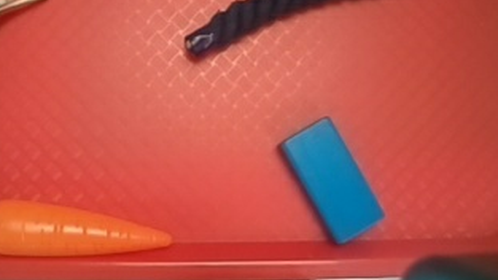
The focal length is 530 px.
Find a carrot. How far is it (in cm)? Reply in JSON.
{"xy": [31, 229], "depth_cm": 26.4}
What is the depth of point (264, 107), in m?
0.286
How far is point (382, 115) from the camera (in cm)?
28.7
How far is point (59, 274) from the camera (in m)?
0.270
